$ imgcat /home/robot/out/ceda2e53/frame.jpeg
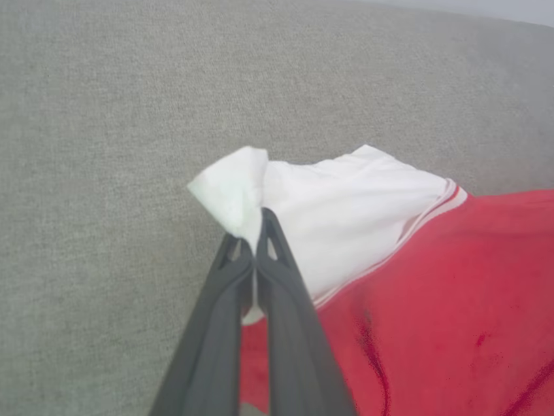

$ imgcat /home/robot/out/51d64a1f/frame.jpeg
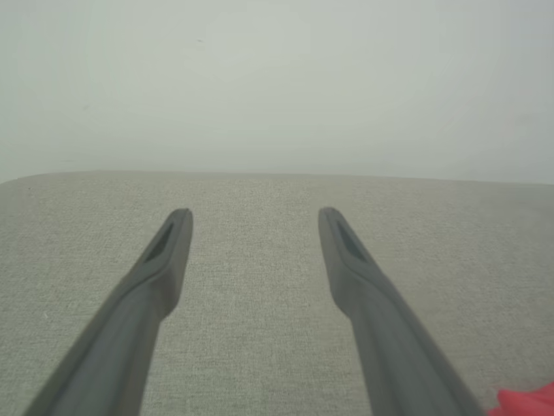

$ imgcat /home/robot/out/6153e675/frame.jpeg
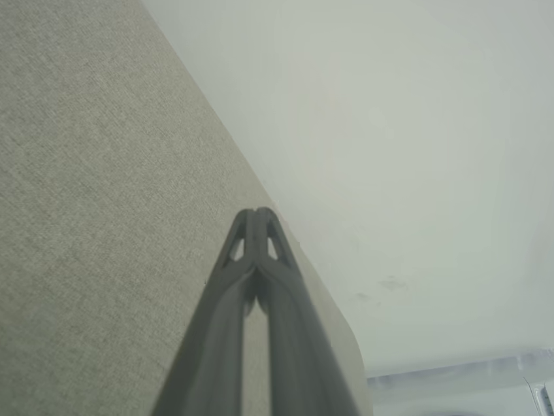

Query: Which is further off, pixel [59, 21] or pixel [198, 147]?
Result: pixel [198, 147]
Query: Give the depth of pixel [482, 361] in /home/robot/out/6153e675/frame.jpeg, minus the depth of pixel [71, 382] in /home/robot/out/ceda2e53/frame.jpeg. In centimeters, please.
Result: 89.8 cm
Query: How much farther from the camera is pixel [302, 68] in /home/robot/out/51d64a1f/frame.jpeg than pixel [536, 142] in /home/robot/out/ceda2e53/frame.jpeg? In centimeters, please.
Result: 21.7 cm
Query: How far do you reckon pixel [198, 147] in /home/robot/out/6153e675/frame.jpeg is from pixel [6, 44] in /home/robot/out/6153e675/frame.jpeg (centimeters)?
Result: about 17.9 cm
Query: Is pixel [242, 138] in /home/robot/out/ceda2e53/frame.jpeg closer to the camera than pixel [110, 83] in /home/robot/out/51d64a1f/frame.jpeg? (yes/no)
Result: yes
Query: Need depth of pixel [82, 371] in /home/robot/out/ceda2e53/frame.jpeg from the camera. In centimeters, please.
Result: about 15.9 cm
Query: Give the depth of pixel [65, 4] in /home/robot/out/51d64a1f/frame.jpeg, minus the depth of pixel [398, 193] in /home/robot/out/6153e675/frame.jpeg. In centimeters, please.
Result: -23.7 cm
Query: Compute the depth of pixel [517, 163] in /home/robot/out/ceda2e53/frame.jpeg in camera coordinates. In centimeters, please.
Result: about 31.0 cm
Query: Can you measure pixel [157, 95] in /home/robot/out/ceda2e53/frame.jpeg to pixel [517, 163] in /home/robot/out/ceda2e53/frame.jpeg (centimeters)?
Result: about 33.3 cm
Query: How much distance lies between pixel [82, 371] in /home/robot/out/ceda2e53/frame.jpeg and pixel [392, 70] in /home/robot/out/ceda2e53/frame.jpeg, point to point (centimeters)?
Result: about 34.5 cm
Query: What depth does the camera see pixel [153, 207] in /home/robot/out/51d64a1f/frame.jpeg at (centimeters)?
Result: about 37.7 cm
